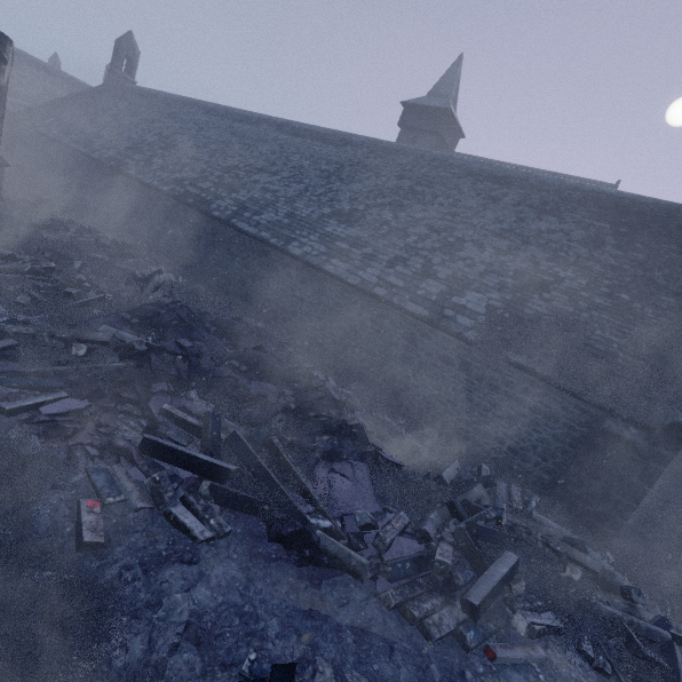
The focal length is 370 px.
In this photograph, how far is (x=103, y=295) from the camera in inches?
360

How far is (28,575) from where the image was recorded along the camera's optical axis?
3.33 meters

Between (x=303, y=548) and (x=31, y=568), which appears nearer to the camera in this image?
(x=31, y=568)

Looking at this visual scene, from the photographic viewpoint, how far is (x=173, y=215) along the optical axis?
17.0 m

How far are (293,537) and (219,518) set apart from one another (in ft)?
3.38

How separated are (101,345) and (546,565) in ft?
28.9

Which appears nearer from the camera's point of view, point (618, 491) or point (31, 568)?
point (31, 568)

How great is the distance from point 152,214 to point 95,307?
36.1 feet

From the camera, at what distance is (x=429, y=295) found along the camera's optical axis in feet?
35.4

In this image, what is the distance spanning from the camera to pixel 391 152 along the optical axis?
689 inches

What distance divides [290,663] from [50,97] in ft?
176

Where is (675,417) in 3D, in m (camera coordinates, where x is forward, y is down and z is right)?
(7.47, 1.51, 6.66)

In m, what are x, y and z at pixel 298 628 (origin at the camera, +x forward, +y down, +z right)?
(3.99, 3.12, -0.47)

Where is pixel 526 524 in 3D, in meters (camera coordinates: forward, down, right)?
(7.12, 3.50, 3.54)

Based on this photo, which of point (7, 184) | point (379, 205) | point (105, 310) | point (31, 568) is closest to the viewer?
point (31, 568)

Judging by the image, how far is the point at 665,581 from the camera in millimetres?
7385

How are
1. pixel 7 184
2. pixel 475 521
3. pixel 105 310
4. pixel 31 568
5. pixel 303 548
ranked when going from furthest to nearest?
pixel 7 184, pixel 105 310, pixel 475 521, pixel 303 548, pixel 31 568

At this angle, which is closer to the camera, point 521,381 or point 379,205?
point 521,381

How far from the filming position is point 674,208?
1220 cm

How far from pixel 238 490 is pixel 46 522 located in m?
2.22

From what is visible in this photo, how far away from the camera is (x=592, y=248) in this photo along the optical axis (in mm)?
11352

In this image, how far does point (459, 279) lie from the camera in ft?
36.4

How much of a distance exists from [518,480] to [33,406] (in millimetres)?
9864
